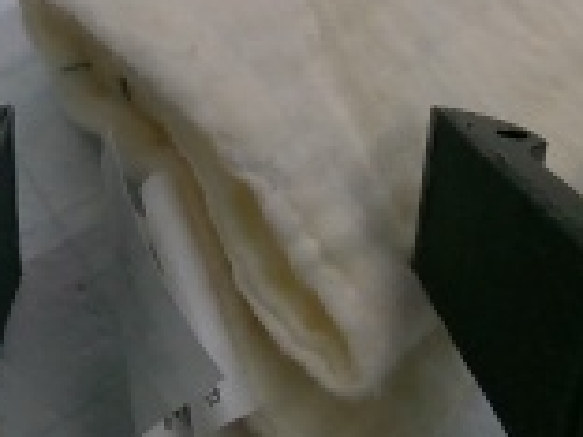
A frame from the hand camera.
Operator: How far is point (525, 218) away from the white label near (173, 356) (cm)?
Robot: 3.7
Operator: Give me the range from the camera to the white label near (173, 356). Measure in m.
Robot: 0.087
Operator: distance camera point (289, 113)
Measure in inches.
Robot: 3.7
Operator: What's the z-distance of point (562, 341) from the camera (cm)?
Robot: 7.2
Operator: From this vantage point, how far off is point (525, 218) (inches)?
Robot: 3.0
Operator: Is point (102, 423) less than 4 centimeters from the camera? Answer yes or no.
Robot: no
